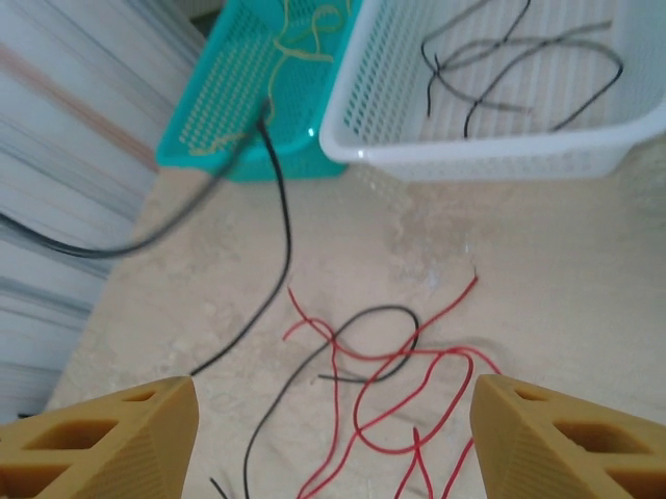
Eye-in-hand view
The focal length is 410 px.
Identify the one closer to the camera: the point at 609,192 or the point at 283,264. point at 609,192
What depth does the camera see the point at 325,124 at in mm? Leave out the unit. 377
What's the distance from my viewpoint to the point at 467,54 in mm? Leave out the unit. 456
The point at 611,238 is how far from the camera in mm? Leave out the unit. 315
